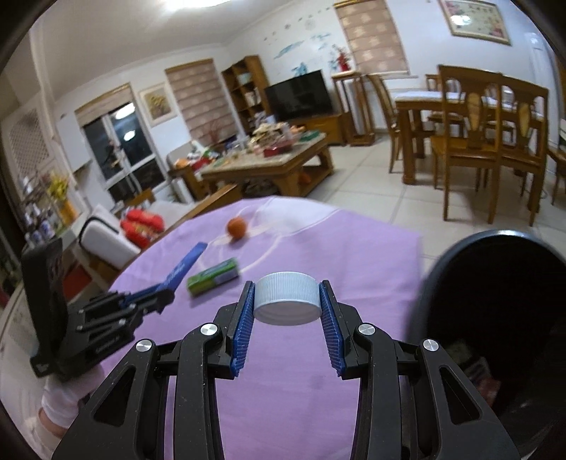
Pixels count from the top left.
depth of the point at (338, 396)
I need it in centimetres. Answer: 14.7 centimetres
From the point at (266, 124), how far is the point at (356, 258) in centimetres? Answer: 246.9 centimetres
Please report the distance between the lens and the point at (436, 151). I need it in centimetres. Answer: 114.3 centimetres
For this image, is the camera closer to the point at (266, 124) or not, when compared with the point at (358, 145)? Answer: yes
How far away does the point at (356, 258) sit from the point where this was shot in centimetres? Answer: 26.5 centimetres
